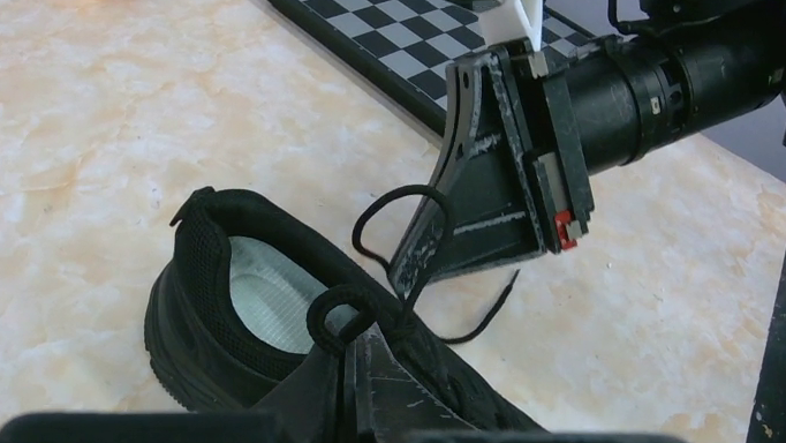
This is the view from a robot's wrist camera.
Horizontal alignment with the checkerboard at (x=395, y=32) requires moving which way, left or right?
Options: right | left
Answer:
right
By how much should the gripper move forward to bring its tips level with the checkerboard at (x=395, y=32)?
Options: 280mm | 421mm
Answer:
421mm
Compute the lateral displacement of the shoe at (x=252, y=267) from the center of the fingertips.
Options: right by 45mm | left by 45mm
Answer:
left by 45mm
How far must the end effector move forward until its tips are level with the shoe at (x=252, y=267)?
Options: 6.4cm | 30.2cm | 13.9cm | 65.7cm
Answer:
6.4cm
